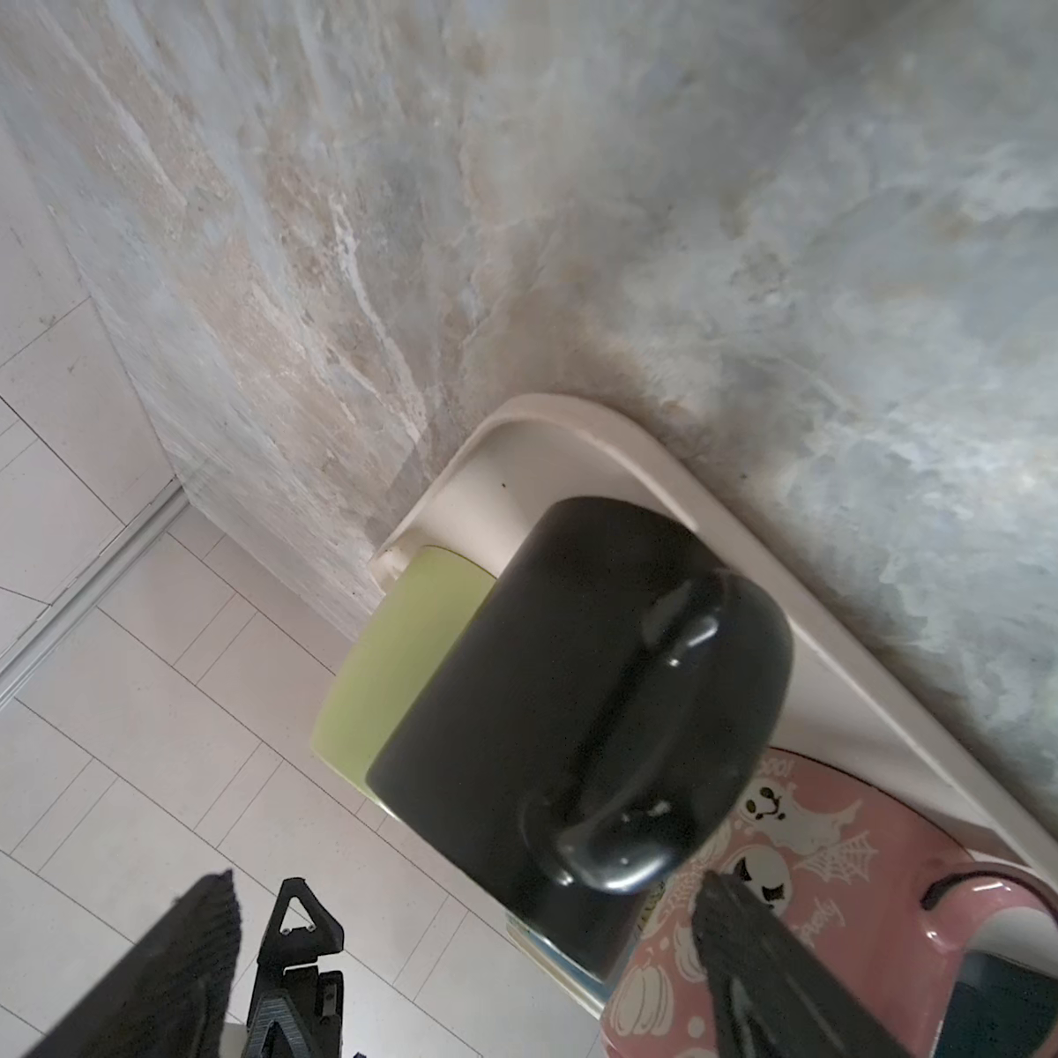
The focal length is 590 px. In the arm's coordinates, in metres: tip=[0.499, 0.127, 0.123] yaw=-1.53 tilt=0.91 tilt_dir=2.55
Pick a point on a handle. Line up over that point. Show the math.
Handle: at (666, 758)
Going straight down, the gripper lands at: (762, 445)
Offset right in the image ≈ 0.017 m, after correcting for the viewing angle (in raw pixels, the point is left of the landing spot)
Offset up in the image ≈ -0.015 m
Image right, in the arm's axes = (cos(yaw), sin(yaw)) = (cos(-1.53), sin(-1.53)) = (0.041, -0.999)
Image up, in the arm's axes = (-sin(yaw), cos(yaw)) = (0.999, 0.041)
Move = offset right × image right + offset up × image up = 0.017 × (0.041, -0.999) + (-0.015) × (0.999, 0.041) = (-0.014, -0.018) m
Goal = tip + move = (0.499, 0.127) + (-0.014, -0.018) = (0.485, 0.109) m
Distance to move = √((-0.014)² + (-0.018)²) = 0.023 m
Lined up before the move (within 0.02 m)? 0.023 ≥ 0.02, so no
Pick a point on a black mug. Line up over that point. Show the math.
Black mug: at (567, 762)
Going straight down, the gripper lands at: (762, 445)
Offset right in the image ≈ 0.003 m
Offset up in the image ≈ -0.038 m
Image right, in the arm's axes = (cos(yaw), sin(yaw)) = (cos(-1.53), sin(-1.53)) = (0.041, -0.999)
Image up, in the arm's axes = (-sin(yaw), cos(yaw)) = (0.999, 0.041)
Move = offset right × image right + offset up × image up = 0.003 × (0.041, -0.999) + (-0.038) × (0.999, 0.041) = (-0.038, -0.005) m
Goal = tip + move = (0.499, 0.127) + (-0.038, -0.005) = (0.461, 0.122) m
Distance to move = √((-0.038)² + (-0.005)²) = 0.038 m
Lined up before the move (within 0.02 m)? 0.038 ≥ 0.02, so no
